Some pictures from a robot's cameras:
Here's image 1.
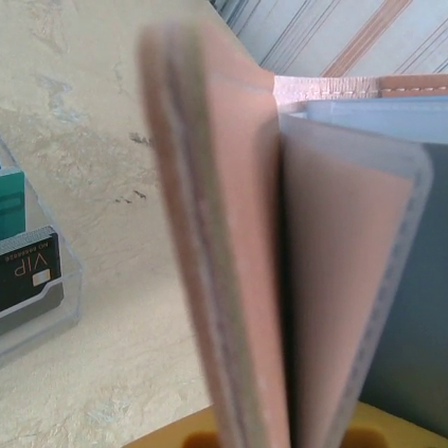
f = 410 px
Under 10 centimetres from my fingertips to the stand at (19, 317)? no
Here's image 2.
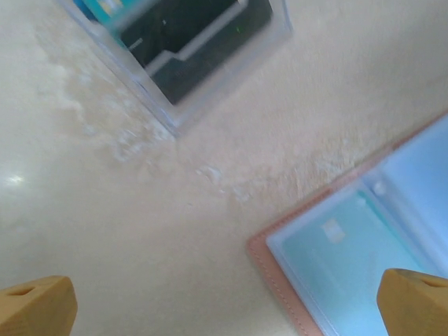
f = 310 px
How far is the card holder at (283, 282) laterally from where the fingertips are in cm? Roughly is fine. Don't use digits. right three centimetres
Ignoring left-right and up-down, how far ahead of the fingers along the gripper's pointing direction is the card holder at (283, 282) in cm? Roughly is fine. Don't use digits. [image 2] five centimetres
